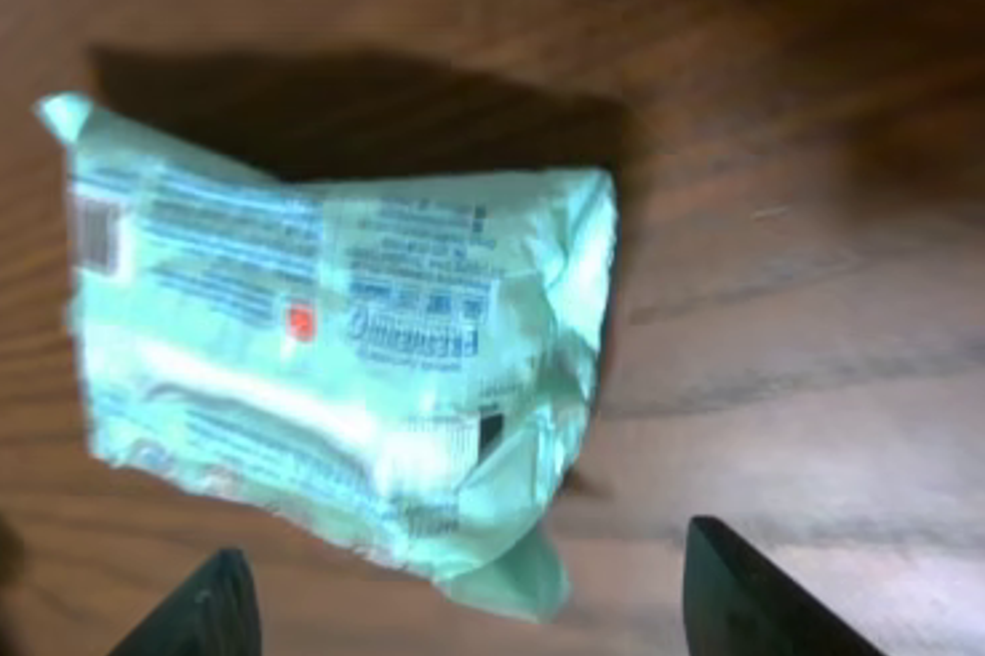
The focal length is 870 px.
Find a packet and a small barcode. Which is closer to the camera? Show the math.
Packet: at (335, 332), depth ≈ 13.4 cm
Small barcode: at (97, 212), depth ≈ 15.7 cm
Comparison: 13.4 < 15.7
Closer: packet
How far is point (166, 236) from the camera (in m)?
0.15
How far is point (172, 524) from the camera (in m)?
0.23
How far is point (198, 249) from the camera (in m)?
0.15
